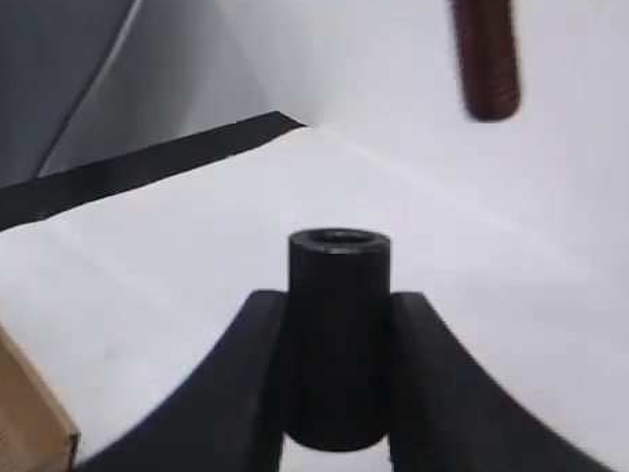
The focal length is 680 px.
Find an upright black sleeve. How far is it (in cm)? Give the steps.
Position in the image: (339, 272)
Edges: (333, 451), (341, 228)
Span in the image = √((341 - 333)² + (451 - 228)²) = 223 px
True span ≈ 3.5 cm
Distance from the camera = focal length × true span / span in the image = 680 × 3.5 / 223 = 10.7 cm
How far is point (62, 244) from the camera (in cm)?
54.7
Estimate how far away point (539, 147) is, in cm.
70.0
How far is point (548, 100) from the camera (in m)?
0.680
